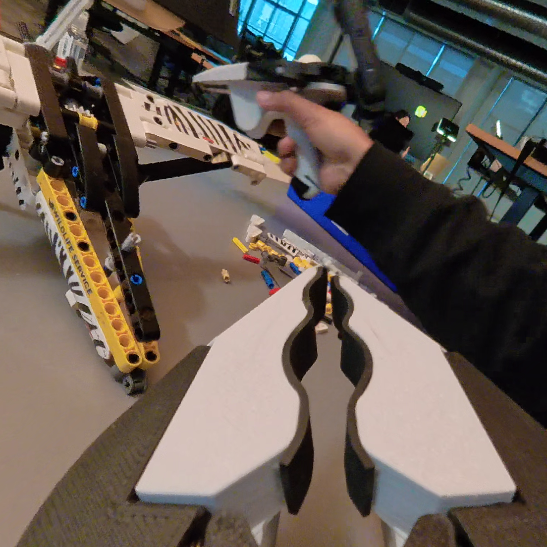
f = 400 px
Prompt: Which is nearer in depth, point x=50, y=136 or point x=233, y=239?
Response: point x=50, y=136

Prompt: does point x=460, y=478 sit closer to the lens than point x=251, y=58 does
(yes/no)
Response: yes

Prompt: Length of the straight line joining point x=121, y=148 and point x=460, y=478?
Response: 20.2 cm

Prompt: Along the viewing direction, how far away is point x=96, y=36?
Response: 486.6 cm

